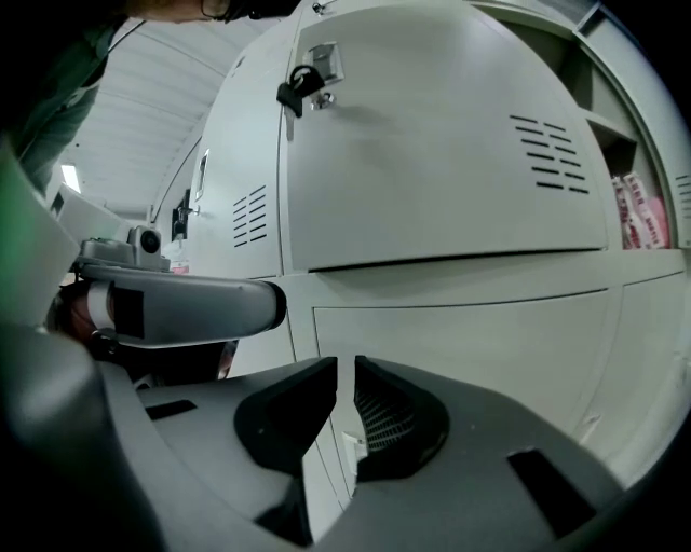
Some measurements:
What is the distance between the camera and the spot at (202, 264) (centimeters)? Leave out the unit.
23.0
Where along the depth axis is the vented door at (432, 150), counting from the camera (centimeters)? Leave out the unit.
7.8
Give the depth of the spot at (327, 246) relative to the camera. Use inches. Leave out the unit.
4.2
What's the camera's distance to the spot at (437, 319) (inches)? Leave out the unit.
3.9
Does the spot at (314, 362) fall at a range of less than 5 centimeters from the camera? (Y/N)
N.
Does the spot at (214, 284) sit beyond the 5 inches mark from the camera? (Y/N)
N.
